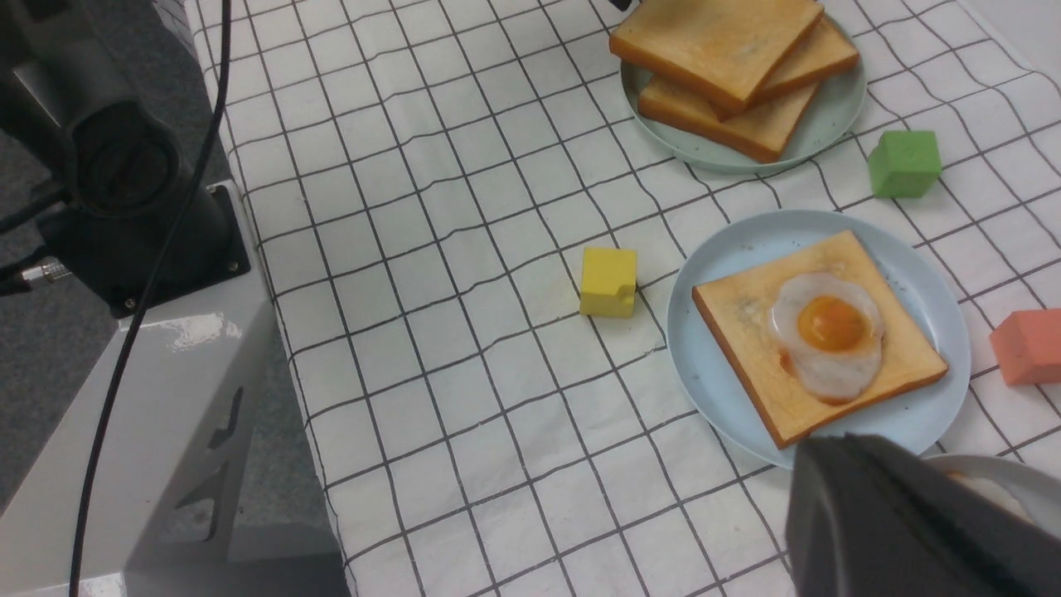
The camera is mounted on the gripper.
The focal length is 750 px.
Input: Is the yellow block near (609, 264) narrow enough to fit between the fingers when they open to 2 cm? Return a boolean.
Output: False
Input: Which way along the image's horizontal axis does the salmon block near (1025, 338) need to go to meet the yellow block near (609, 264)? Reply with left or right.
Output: Left.
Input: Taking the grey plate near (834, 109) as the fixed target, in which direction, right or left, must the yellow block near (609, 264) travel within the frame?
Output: Right.
